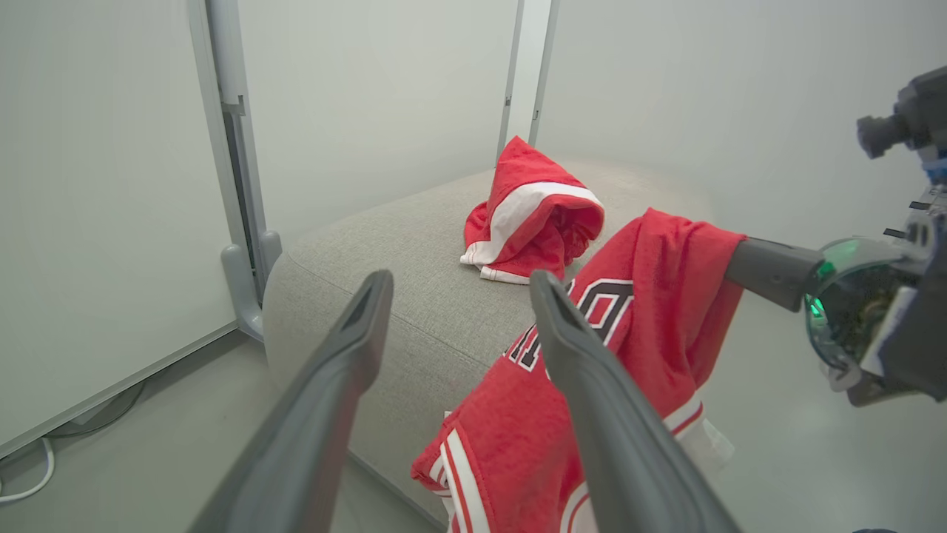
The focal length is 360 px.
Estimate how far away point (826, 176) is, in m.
1.056
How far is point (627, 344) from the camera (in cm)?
17.9
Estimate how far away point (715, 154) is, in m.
1.173
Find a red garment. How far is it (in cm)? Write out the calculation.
Pixel: (530, 228)
Edge pixels: (490, 278), (565, 171)
Apparent size = sqrt((565 - 490)^2 + (278 - 171)^2) = 131 px
Physical size: about 14.0 cm
Distance from the camera = focal length * physical size / apparent size = 360 * 14.0 / 131 = 38.5 cm
